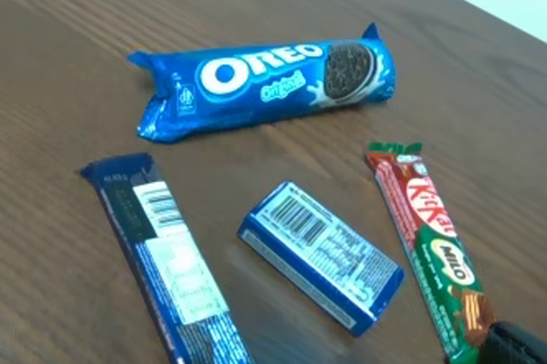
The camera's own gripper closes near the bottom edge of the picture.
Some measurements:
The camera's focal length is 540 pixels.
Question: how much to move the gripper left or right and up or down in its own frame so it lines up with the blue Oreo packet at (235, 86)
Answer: It's 4 mm right and 22 mm down.

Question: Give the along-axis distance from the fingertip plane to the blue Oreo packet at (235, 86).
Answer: Still 216 mm.

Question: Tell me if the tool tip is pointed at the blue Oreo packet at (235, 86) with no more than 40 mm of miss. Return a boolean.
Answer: true

